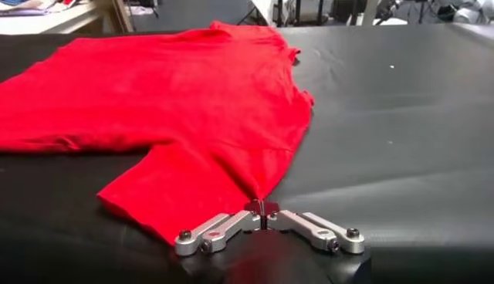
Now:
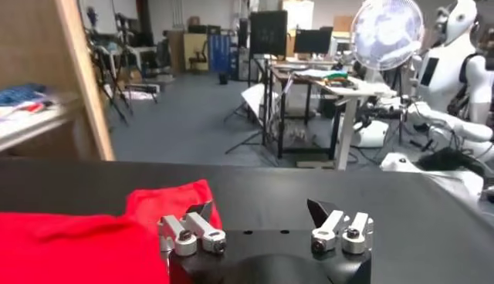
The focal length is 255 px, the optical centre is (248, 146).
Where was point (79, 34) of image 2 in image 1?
out of view
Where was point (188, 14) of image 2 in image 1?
out of view
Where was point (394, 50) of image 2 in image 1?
out of view
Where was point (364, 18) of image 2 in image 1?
out of view
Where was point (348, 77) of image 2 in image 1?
out of view
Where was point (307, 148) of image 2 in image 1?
hidden
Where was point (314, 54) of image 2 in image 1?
out of view
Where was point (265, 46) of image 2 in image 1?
out of view
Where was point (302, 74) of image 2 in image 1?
out of view
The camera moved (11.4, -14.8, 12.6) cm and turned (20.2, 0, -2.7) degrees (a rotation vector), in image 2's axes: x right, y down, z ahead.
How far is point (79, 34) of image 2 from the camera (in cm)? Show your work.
In image 1: out of view, so can't triangulate
Depth ≈ 95.0 cm
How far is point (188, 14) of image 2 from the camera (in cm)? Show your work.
In image 1: out of view, so can't triangulate
Depth ≈ 687.2 cm
